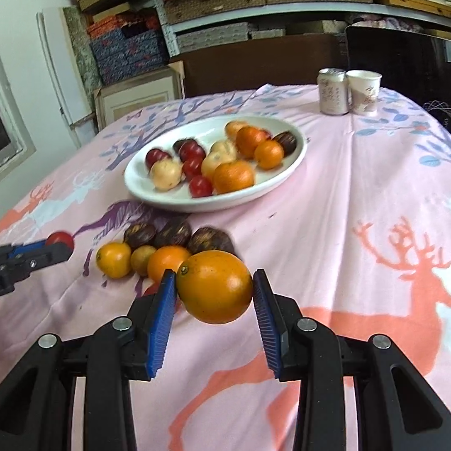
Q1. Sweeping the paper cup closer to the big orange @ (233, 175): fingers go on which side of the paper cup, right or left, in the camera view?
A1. right

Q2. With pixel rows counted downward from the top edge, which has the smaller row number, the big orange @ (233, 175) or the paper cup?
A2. the paper cup

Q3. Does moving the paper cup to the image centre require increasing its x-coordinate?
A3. no

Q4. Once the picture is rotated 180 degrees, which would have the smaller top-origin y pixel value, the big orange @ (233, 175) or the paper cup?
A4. the big orange

